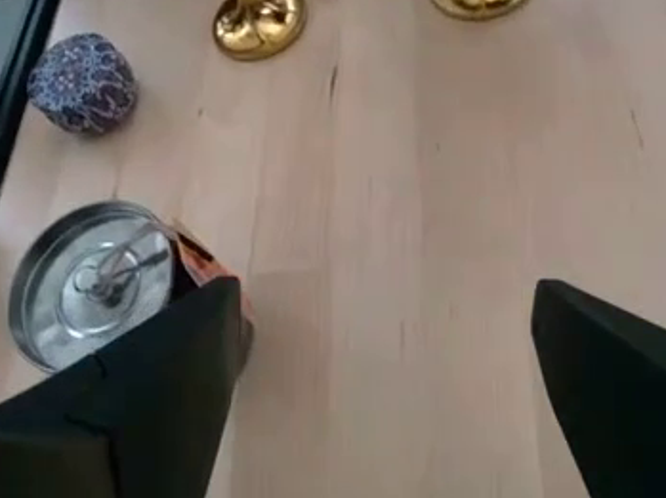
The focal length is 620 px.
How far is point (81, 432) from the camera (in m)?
0.06
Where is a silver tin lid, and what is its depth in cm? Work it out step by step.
Location: (94, 273)
Opposite edges: (10, 325), (166, 230)
Size in the image = √((166 − 10)² + (325 − 230)²) = 183 px
True size ≈ 7.4 cm
Depth = focal length × true size ÷ size in the image = 620 × 7.4 ÷ 183 = 25.1 cm
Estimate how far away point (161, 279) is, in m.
0.24
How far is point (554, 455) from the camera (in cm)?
25.7
